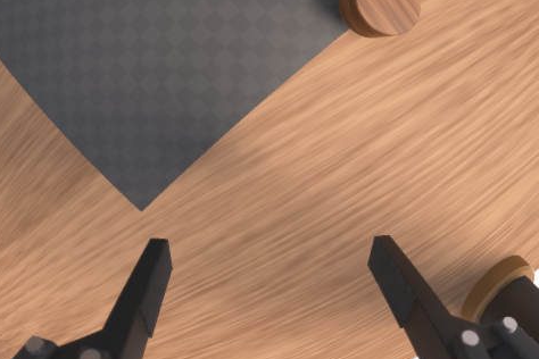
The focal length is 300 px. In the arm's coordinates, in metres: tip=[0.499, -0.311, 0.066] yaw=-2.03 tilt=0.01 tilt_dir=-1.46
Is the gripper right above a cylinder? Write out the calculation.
Cylinder: pixel (380, 2)
Going straight down, the gripper lands at: (260, 175)
Error right in the picture ≈ 0.052 m
Error up in the picture ≈ 0.094 m
Picture right, in the arm's axes = (cos(yaw), sin(yaw)) = (cos(-2.03), sin(-2.03)) = (-0.443, -0.896)
Picture up, in the arm's axes = (-sin(yaw), cos(yaw)) = (0.896, -0.443)
Move = error right · picture right + error up · picture up = 0.052 · (-0.443, -0.896) + 0.094 · (0.896, -0.443) = (0.061, -0.088) m
Goal = tip + move = (0.499, -0.311) + (0.061, -0.088) = (0.560, -0.399) m
Length of the move = √(0.061² + (-0.088)²) = 0.107 m
Lined up (within 0.02 m)? 0.107 ≥ 0.02, so no
